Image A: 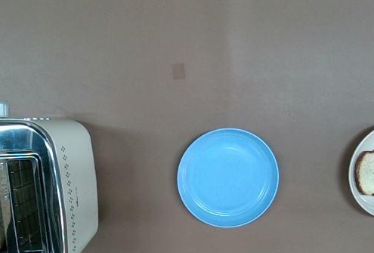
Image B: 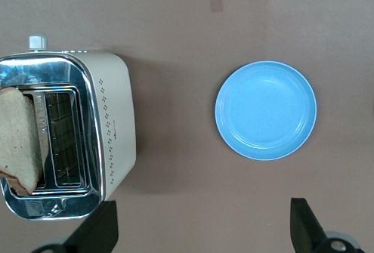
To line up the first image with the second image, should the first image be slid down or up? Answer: up
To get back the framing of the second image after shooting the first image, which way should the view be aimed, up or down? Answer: down
